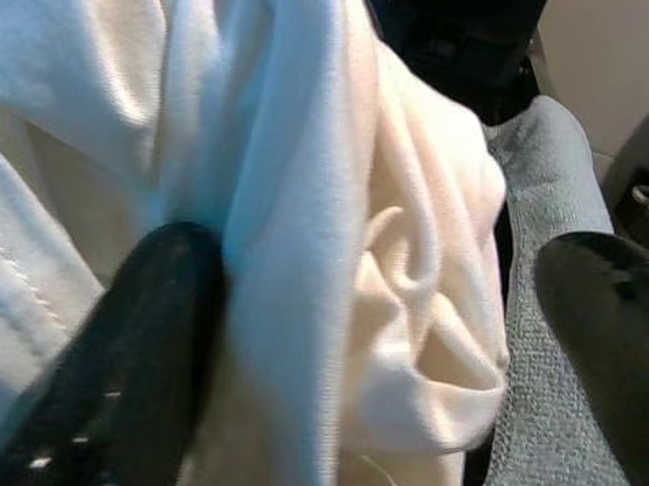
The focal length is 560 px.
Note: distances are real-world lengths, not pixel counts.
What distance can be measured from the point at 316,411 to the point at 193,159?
0.04m

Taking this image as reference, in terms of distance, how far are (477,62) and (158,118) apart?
1.545 feet

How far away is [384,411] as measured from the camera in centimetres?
8.6

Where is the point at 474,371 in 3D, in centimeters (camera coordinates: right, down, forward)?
(2.5, 2.2, 9.5)

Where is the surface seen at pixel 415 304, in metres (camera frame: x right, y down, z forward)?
(0.015, 0.010, 0.092)

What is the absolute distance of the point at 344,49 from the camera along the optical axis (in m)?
0.08

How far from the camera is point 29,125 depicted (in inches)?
3.54

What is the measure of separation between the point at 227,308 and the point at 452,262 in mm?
42

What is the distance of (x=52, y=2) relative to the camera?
8.7cm

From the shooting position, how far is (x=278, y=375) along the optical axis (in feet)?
0.25

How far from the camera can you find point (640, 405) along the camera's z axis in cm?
7.3

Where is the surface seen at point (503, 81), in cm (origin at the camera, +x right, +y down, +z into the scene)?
(16.5, -14.9, 50.2)

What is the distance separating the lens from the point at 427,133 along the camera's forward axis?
0.10 m

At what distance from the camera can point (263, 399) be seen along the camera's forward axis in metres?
0.08

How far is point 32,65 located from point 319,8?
0.155 feet

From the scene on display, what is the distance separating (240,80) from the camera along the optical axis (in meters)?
0.09

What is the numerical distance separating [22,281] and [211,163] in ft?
0.11

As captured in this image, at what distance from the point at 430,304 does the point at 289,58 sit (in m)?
0.05
